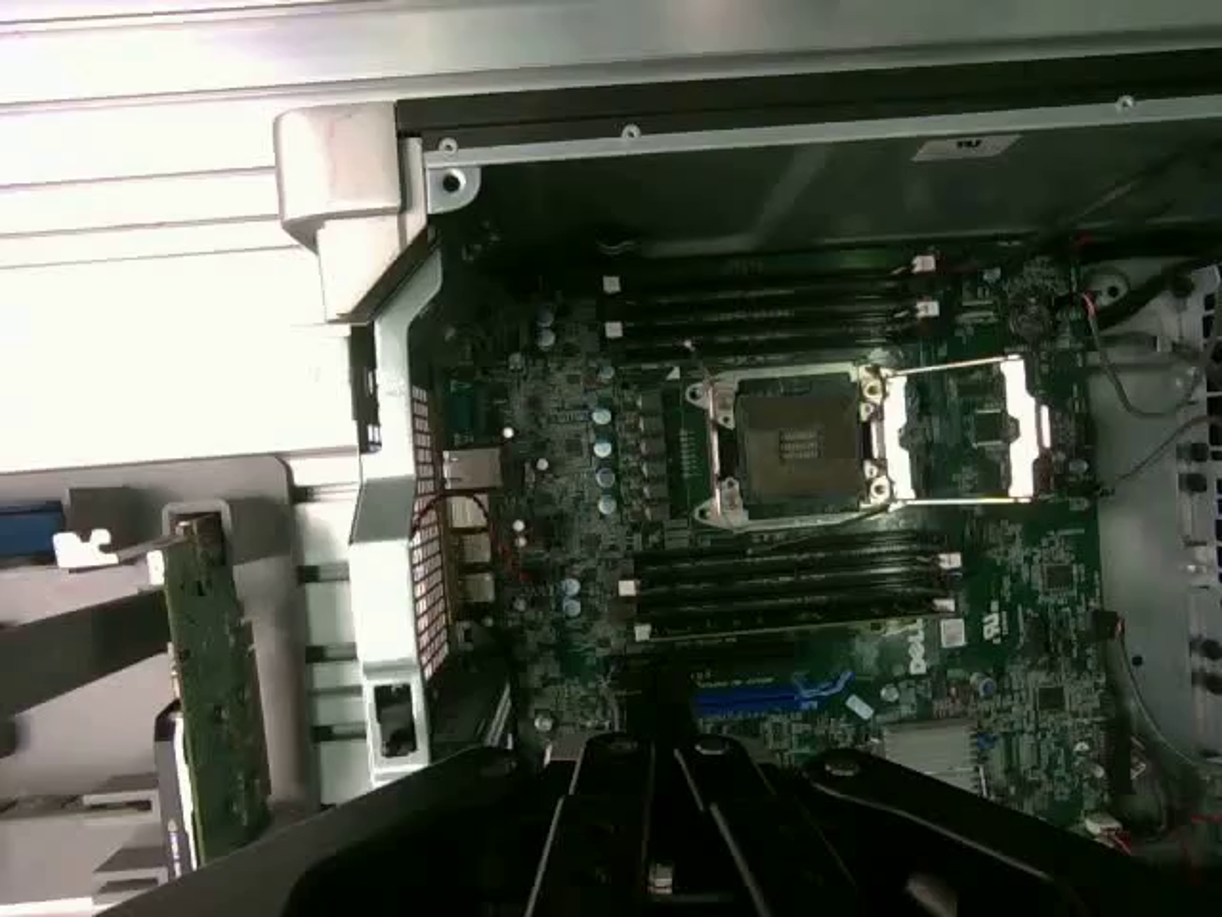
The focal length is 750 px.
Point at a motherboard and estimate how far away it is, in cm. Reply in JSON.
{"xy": [764, 478], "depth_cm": 35.3}
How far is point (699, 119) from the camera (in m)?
0.205
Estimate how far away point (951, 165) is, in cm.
26.0
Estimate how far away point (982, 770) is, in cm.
35.4
